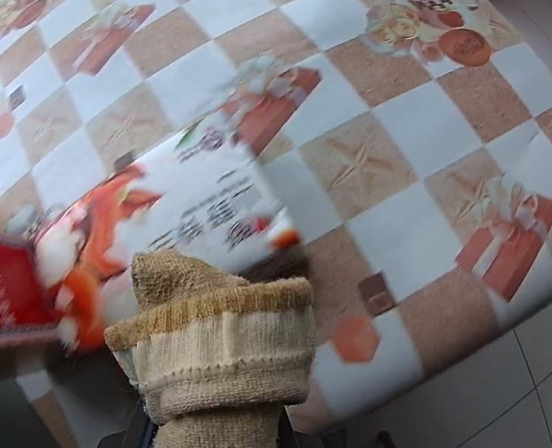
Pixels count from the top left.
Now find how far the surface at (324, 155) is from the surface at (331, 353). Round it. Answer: 14cm
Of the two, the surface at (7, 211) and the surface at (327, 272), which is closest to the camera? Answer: The surface at (327, 272)
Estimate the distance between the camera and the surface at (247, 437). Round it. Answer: 8cm
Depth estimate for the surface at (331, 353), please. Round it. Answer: 23cm
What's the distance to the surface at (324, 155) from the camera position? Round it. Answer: 27cm
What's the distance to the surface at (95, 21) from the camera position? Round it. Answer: 32cm
